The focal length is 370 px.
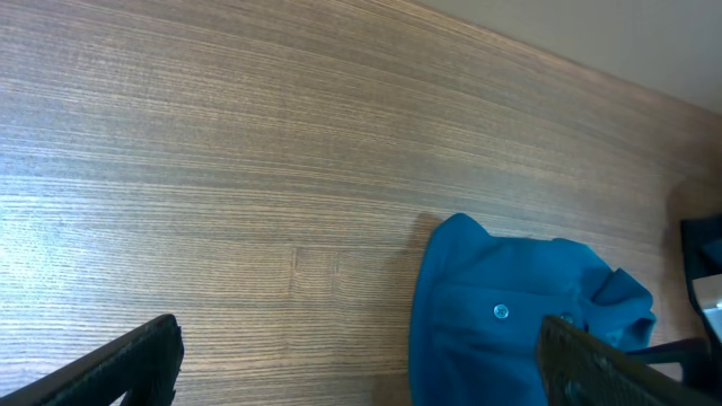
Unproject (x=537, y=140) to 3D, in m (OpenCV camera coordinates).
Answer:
(0.211, -0.076, 0.438)

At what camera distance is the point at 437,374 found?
1.024 ft

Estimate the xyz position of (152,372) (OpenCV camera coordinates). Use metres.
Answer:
(-0.048, 0.038, 0.082)

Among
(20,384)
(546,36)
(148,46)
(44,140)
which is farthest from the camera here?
(546,36)

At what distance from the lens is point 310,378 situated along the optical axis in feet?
0.952

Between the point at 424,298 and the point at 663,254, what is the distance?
0.382 m

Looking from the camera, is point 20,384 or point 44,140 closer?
point 20,384

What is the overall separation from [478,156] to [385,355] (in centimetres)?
22.8

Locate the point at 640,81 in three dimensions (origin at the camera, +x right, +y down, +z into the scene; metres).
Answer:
(0.409, -0.179, 0.531)

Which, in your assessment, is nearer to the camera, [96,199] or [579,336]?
[579,336]

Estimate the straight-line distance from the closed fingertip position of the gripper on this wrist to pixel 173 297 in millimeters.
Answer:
222

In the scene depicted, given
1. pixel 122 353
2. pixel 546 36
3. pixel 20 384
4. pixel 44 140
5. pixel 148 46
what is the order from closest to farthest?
pixel 122 353, pixel 20 384, pixel 44 140, pixel 148 46, pixel 546 36

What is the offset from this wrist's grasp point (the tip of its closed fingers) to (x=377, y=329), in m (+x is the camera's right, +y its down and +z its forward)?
(0.014, 0.076, 0.223)

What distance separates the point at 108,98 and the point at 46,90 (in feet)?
0.125

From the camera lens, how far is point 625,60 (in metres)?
0.483

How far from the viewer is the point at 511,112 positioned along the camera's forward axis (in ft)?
1.412

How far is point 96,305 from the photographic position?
0.248 meters

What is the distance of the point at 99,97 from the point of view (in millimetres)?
273

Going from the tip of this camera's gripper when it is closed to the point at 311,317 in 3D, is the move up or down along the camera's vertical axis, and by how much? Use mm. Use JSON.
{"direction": "down", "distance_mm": 59}

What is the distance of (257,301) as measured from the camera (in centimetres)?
28.7

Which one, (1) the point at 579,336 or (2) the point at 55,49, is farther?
(2) the point at 55,49

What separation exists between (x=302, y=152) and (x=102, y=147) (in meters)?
0.151

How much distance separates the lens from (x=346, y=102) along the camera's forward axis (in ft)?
1.151

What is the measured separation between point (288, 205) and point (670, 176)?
55.7 centimetres

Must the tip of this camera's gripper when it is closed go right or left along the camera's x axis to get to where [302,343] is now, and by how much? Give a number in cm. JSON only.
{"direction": "left", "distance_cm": 4.6}

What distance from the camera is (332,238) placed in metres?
0.320

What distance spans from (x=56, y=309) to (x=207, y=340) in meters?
0.097
